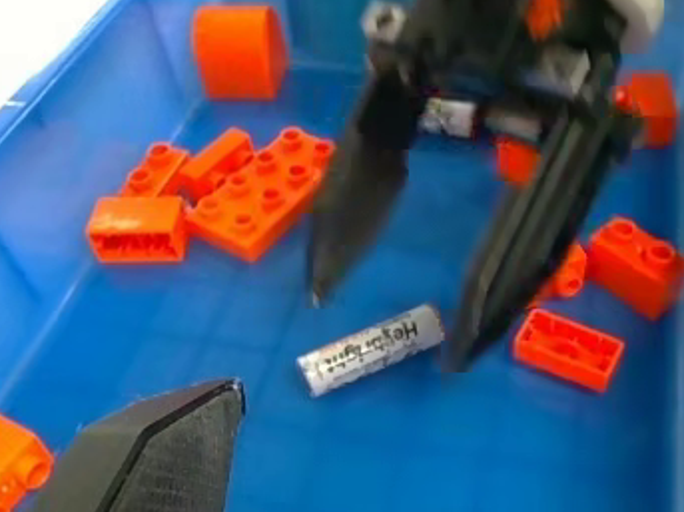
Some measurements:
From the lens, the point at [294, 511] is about 22 cm away.
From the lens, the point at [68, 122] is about 29 cm away.
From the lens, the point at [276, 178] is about 31 cm away.
